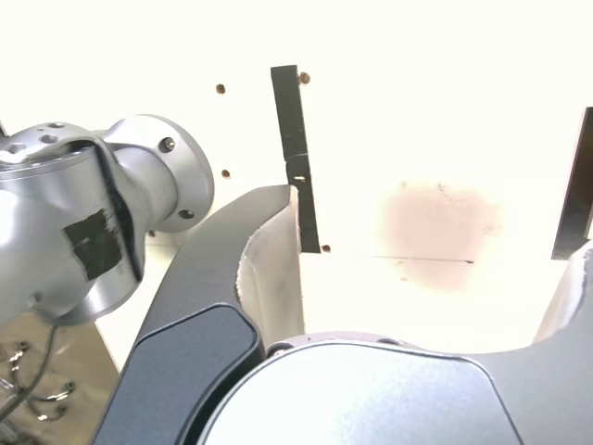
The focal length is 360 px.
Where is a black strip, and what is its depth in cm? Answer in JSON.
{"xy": [284, 76], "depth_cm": 24.9}
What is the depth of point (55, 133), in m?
0.199
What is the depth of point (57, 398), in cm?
213.9
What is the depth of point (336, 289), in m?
0.323
